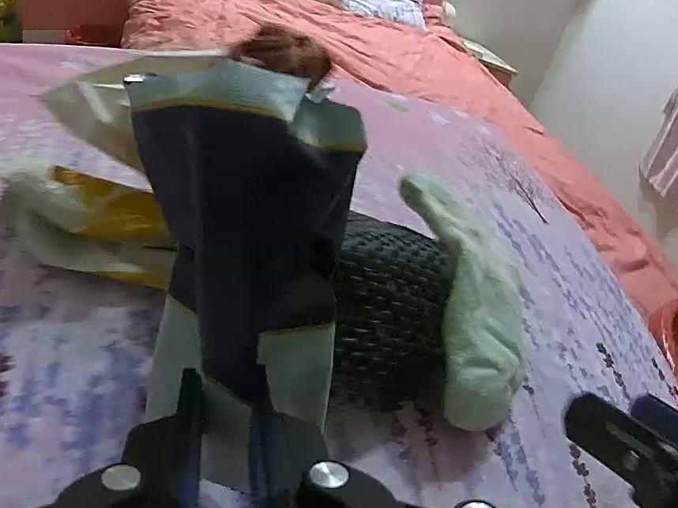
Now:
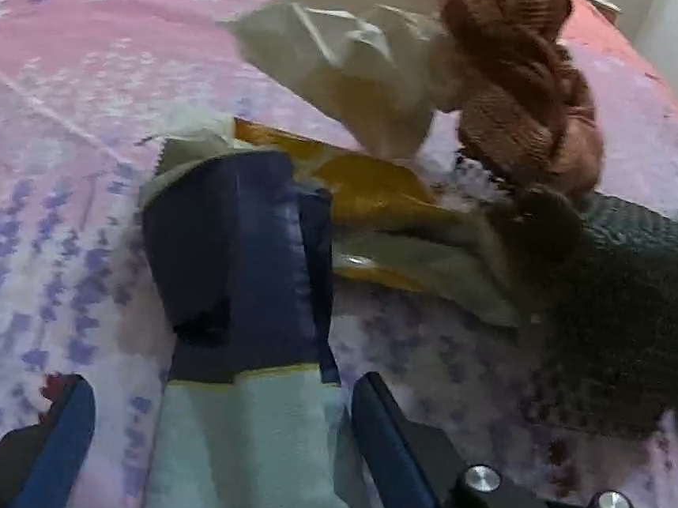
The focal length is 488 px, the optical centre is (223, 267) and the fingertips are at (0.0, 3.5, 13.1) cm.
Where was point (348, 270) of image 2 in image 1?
[118, 274]
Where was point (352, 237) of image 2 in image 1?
[123, 250]
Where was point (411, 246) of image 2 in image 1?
[167, 257]
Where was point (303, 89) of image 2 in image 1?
[99, 143]
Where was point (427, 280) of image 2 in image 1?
[167, 280]
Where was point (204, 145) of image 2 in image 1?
[22, 185]
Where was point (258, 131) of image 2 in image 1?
[70, 175]
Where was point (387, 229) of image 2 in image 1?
[150, 245]
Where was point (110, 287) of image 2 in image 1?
out of view
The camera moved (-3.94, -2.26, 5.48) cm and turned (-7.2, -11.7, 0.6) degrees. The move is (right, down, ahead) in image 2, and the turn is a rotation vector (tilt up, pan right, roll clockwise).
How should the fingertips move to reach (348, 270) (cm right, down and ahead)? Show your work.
Same point in image 1: (118, 274)
Lens distortion: small
With the camera's turn undone = (118, 274) rotated by (7.2, 11.7, -0.6) degrees = (219, 213)
Disparity in x = 219 − 348 = -129 px
Pixels from centre = 219 − 223 = -4 px
Depth = (focal length × move right − pixels from centre × move ahead) ÷ disparity = (488 × (-3.94) − (-4) × 5.48) ÷ (-129) = (-1922.72 − (-21.92)) ÷ (-129) = -1900.8 ÷ (-129) = 14.7 cm
Right of the camera = (x − centre x) × depth ÷ focal length = (348 − 223) × 14.7 ÷ 488 = 3.8 cm
Down from the camera = (y − centre y) × depth ÷ focal length = (270 − 267) × 14.7 ÷ 488 = 0.1 cm
Offset = (right, down, depth) − fingertips = (3.8, 0.1, 14.7) − (0.0, 3.5, 13.1) = (3.8, -3.4, 1.6) cm
Would closing now pinch that exact spot? no
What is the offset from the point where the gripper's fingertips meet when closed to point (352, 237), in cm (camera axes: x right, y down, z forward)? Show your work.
Same point in image 1: (123, 250)
Lens distortion: small
With the camera's turn undone = (123, 250) rotated by (7.2, 11.7, -0.6) degrees = (223, 189)
Disparity in x = 223 − 352 = -129 px
Pixels from centre = 223 − 223 = 0 px
Depth = (focal length × move right − pixels from centre × move ahead) ÷ disparity = (488 × (-3.94) − 0 × 5.48) ÷ (-129) = (-1922.72 − 0) ÷ (-129) = -1922.72 ÷ (-129) = 14.9 cm
Right of the camera = (x − centre x) × depth ÷ focal length = (352 − 223) × 14.9 ÷ 488 = 3.9 cm
Down from the camera = (y − centre y) × depth ÷ focal length = (237 − 267) × 14.9 ÷ 488 = -0.9 cm
Offset = (right, down, depth) − fingertips = (3.9, -0.9, 14.9) − (0.0, 3.5, 13.1) = (3.9, -4.4, 1.8) cm
Would closing now pinch that exact spot? no
